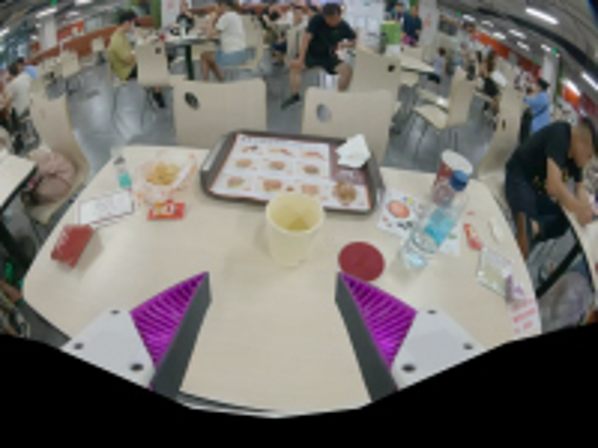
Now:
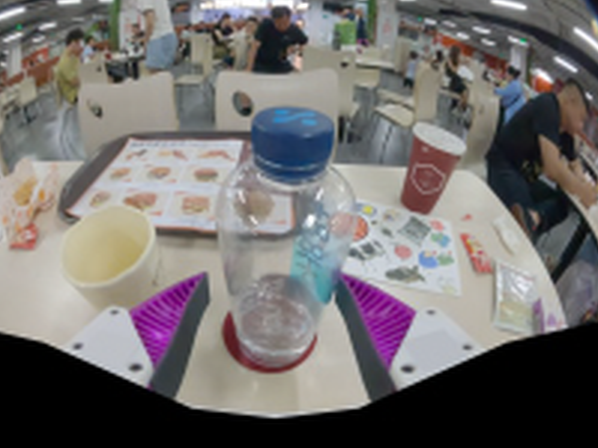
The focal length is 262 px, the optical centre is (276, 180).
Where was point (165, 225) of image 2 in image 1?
hidden
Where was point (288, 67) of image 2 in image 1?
[338, 61]
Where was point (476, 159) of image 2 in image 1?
[498, 165]
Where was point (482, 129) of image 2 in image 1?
[505, 140]
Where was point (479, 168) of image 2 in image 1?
[499, 174]
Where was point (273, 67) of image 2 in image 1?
[325, 61]
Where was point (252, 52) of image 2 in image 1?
[303, 43]
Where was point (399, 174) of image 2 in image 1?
[430, 179]
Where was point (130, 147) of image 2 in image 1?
[241, 141]
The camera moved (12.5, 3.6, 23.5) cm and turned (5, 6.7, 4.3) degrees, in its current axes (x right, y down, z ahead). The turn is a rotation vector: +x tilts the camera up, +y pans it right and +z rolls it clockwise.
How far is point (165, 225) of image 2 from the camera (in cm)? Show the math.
In image 1: hidden, so can't triangulate
Estimated depth ~ 31.9 cm
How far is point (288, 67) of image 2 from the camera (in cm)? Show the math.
In image 1: (338, 61)
Lens distortion: too large to triangulate
Estimated depth ~ 232.6 cm
